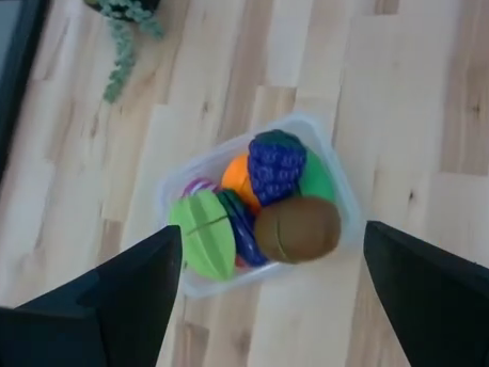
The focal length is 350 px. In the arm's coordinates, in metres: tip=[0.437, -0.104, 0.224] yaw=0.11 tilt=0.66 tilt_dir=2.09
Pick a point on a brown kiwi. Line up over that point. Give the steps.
Brown kiwi: pixel (298, 222)
Going straight down, the gripper lands at: (316, 254)
Error right in the image ≈ -0.012 m
Error up in the image ≈ 0.022 m
Image right, in the arm's axes = (cos(yaw), sin(yaw)) = (cos(0.11), sin(0.11)) = (0.994, 0.110)
Image up, in the arm's axes = (-sin(yaw), cos(yaw)) = (-0.110, 0.994)
Move = error right × image right + error up × image up = -0.012 × (0.994, 0.110) + 0.022 × (-0.110, 0.994) = (-0.014, 0.021) m
Target = tip + move = (0.437, -0.104) + (-0.014, 0.021) = (0.423, -0.083) m
Length of the move = √((-0.014)² + 0.021²) = 0.025 m
Lined up to begin with (within 0.02 m)? 0.025 ≥ 0.02, so no
